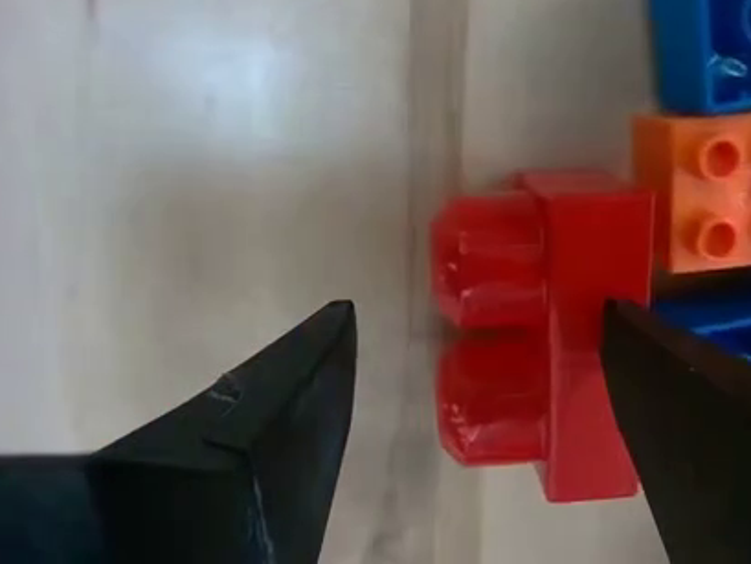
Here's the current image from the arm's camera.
From the fingertips, how would one move along the gripper's axes to arrive at the red block at pixel (540, 335)?
Answer: 10 mm to the right, 6 mm down and 8 mm forward
